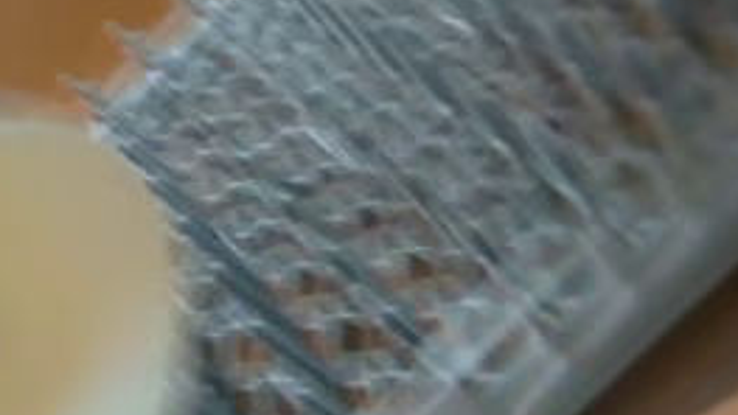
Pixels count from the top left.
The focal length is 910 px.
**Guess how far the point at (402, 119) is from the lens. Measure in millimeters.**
That's 572 millimeters.

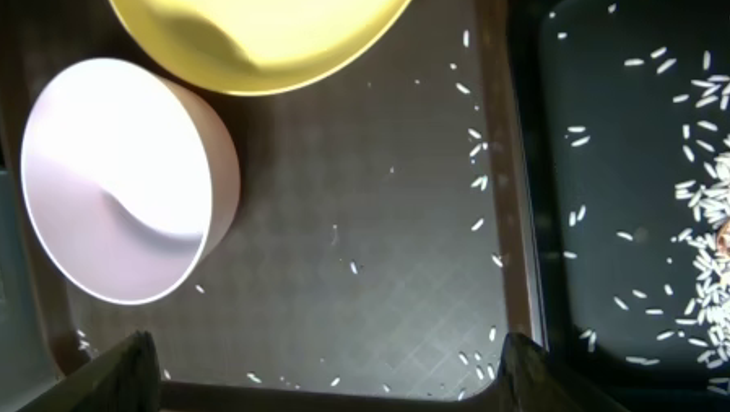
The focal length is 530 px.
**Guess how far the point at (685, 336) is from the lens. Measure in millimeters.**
That's 224 millimeters.

